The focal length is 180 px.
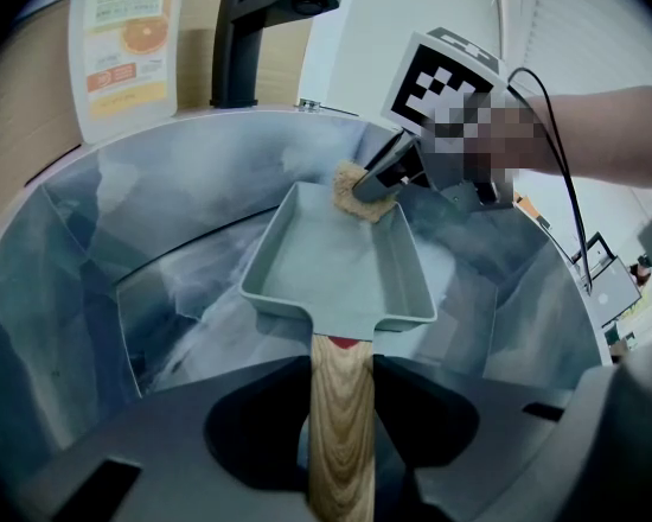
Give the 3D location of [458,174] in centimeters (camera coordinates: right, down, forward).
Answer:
(10.5, -7.1, 11.6)

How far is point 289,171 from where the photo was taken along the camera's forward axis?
0.235 metres

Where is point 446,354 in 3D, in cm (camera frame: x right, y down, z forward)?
(11.9, 9.3, 14.3)

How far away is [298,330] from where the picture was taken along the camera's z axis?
0.147 meters

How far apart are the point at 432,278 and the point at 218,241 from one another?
0.275 meters

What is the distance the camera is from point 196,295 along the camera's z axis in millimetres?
152

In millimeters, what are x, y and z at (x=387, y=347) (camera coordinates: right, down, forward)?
(54, 77, 144)

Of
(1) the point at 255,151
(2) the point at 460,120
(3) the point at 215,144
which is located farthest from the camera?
(1) the point at 255,151

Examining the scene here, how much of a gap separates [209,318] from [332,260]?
0.139 meters

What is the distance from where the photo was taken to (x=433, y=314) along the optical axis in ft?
0.426

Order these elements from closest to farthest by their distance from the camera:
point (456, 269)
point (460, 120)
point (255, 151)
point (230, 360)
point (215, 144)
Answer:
1. point (460, 120)
2. point (230, 360)
3. point (215, 144)
4. point (255, 151)
5. point (456, 269)

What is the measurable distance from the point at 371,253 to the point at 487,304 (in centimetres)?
18.6

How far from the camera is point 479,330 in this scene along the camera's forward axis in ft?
0.535

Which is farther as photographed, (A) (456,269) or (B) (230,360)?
(A) (456,269)

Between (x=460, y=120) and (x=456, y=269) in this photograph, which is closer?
(x=460, y=120)

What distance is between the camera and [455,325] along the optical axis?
0.544 ft

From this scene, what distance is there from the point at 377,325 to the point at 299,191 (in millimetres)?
214

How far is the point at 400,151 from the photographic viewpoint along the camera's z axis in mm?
134

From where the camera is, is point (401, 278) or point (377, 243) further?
point (377, 243)

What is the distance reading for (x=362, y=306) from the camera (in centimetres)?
17.1

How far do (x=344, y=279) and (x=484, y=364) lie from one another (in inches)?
7.27

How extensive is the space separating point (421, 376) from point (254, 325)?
5.19 inches

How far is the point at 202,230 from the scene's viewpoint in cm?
19.5
